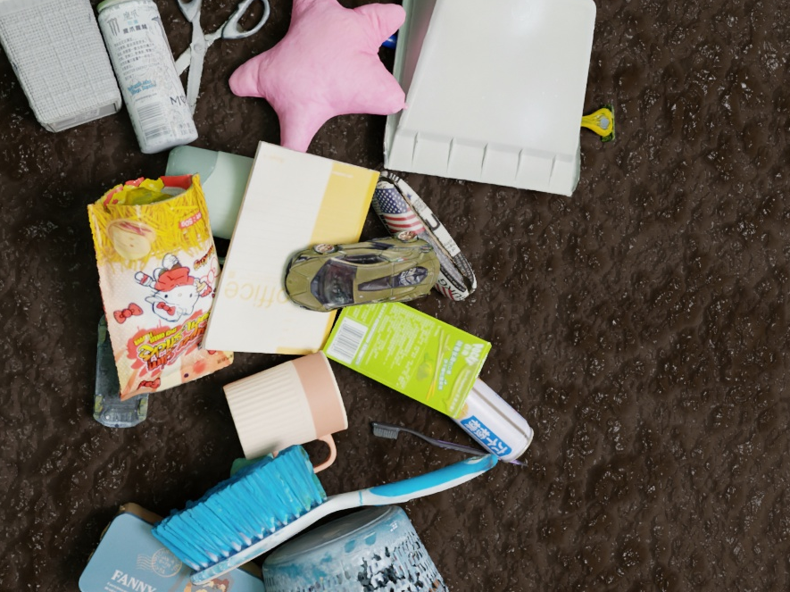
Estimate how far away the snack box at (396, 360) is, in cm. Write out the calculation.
Edge pixels: (338, 316), (475, 381)
Actual span ~ 15.8 cm
Span in the image = sqrt((475 - 338)**2 + (381 - 316)**2) = 152 px
Focal length ~ 820 px
Depth = focal length * actual span / span in the image = 820 * 15.8 / 152 = 85.2 cm
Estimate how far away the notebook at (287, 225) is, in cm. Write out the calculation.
Edge pixels: (319, 155), (261, 352)
Actual span ~ 20.3 cm
Span in the image = sqrt((319 - 261)**2 + (352 - 155)**2) = 205 px
Depth = focal length * actual span / span in the image = 820 * 20.3 / 205 = 81.2 cm
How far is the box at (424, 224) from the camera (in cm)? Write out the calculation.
Edge pixels: (378, 179), (470, 294)
Actual span ~ 15.7 cm
Span in the image = sqrt((470 - 378)**2 + (294 - 179)**2) = 147 px
Depth = focal length * actual span / span in the image = 820 * 15.7 / 147 = 87.6 cm
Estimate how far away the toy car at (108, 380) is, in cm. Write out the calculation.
Edge pixels: (103, 316), (98, 422)
Actual span ~ 10.6 cm
Span in the image = sqrt((103 - 98)**2 + (422 - 316)**2) = 106 px
Depth = focal length * actual span / span in the image = 820 * 10.6 / 106 = 82.0 cm
